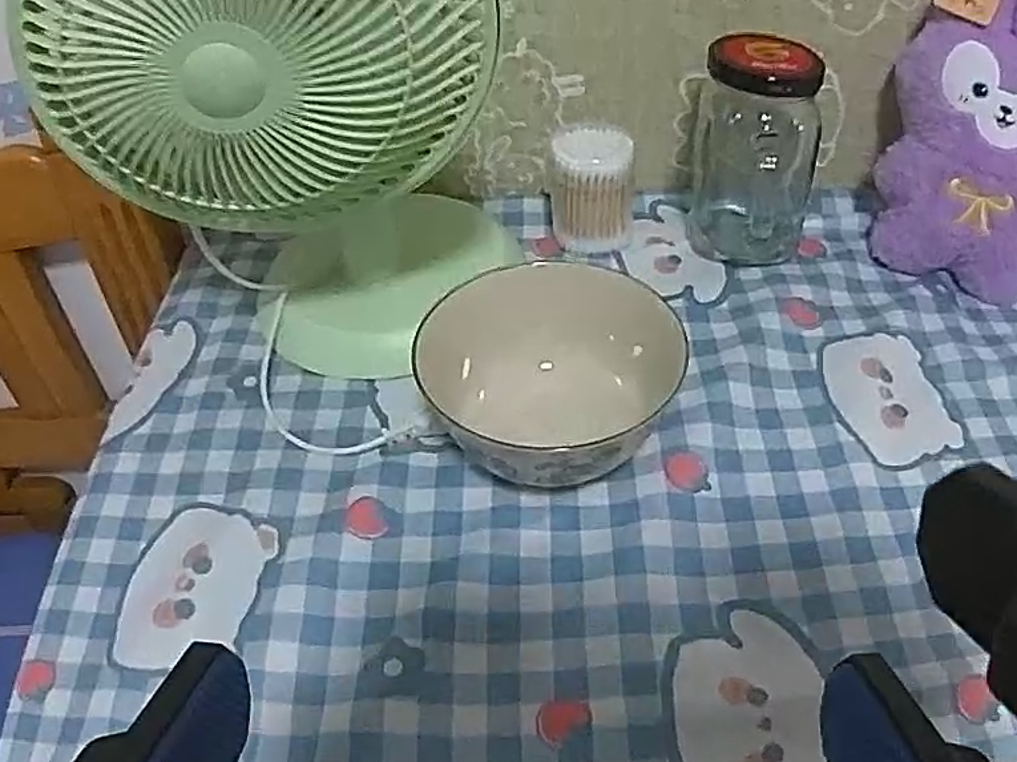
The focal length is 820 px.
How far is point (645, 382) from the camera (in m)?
0.395
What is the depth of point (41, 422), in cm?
71.4
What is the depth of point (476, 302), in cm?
40.8
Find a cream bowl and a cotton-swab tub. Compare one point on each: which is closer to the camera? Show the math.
Cream bowl: pixel (552, 374), depth ~ 41.9 cm
Cotton-swab tub: pixel (592, 188), depth ~ 49.5 cm
Compare the depths: 41.9 < 49.5
Answer: cream bowl
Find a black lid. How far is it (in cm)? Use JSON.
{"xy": [766, 67], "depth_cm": 42.9}
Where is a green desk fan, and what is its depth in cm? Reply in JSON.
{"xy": [257, 61], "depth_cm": 27.7}
